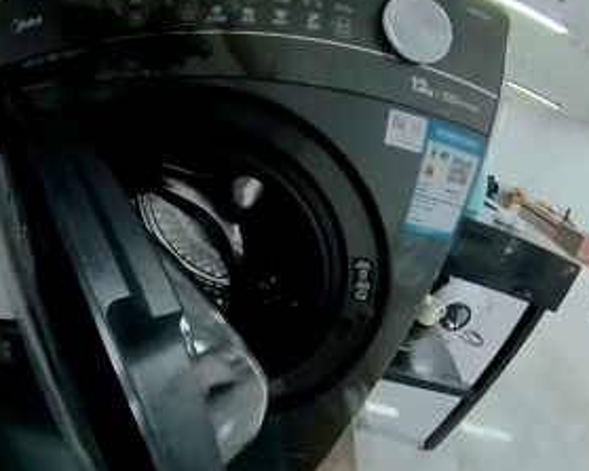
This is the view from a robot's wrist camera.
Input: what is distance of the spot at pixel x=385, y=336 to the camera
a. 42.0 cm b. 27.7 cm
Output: a
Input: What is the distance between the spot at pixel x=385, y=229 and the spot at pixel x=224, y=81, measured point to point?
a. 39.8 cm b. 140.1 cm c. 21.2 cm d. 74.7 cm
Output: c
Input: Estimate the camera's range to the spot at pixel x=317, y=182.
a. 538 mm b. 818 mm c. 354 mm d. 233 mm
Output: c
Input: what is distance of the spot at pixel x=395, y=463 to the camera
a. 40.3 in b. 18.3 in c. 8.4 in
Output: a
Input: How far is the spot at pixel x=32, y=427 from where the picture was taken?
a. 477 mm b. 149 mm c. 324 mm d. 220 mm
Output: a
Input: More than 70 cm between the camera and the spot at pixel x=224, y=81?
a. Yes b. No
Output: b
